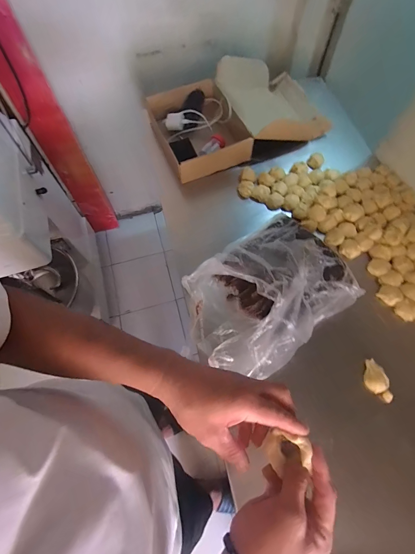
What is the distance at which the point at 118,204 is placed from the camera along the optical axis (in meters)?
1.581

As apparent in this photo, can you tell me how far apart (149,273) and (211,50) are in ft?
3.363

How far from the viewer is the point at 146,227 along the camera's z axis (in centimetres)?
171.0

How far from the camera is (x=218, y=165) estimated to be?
0.734 m

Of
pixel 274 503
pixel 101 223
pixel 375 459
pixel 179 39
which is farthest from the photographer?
pixel 101 223

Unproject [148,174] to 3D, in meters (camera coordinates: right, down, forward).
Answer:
(-0.313, -0.538, 1.491)

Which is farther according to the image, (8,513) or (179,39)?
(179,39)

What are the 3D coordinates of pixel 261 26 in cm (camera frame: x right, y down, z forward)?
(20.3, -93.7, 105.7)

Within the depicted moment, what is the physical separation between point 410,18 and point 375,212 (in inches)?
26.28

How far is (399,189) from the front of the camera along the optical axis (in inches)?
28.06

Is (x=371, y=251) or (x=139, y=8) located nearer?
(x=371, y=251)

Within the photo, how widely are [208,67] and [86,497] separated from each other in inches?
52.81

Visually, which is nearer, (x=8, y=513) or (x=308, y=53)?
(x=8, y=513)

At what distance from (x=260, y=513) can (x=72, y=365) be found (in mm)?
264

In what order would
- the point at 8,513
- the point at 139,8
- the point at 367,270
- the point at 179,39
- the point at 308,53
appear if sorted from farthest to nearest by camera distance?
the point at 308,53 > the point at 179,39 > the point at 139,8 > the point at 367,270 > the point at 8,513

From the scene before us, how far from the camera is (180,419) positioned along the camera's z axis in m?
0.304

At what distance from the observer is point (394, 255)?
64.1 centimetres

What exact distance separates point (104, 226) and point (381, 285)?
1.409 m

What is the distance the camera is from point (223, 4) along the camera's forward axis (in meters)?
0.959

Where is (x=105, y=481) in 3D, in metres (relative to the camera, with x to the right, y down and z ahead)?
(-0.094, 0.190, 0.261)

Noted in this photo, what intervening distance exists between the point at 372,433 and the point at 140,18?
49.98 inches

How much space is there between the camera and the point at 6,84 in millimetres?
971

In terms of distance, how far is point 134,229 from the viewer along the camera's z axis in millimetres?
1700
